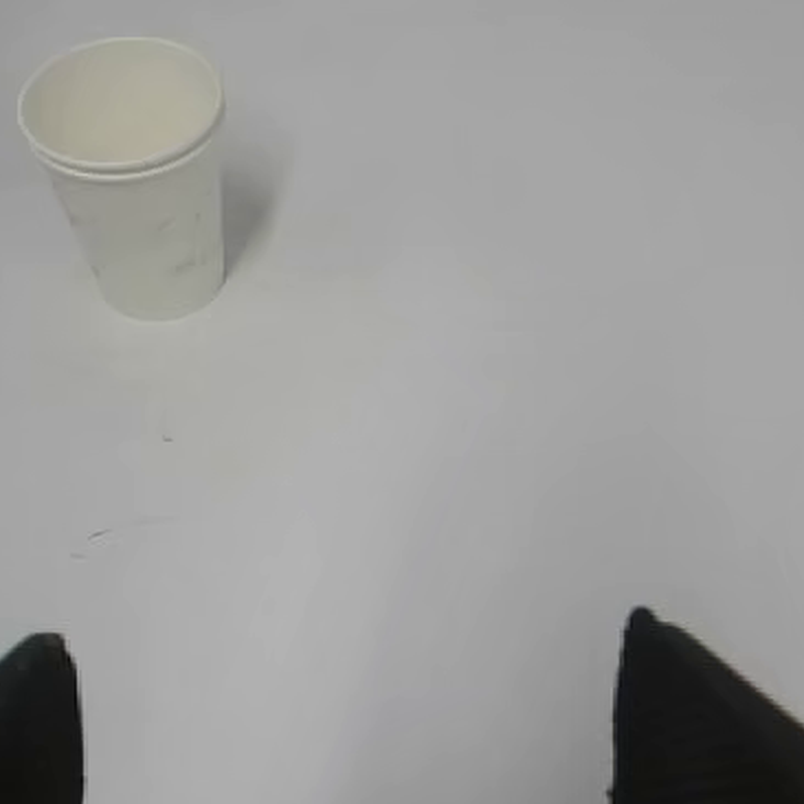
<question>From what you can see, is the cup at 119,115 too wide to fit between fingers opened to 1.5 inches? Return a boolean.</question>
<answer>true</answer>
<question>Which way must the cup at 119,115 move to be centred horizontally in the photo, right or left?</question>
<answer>right</answer>
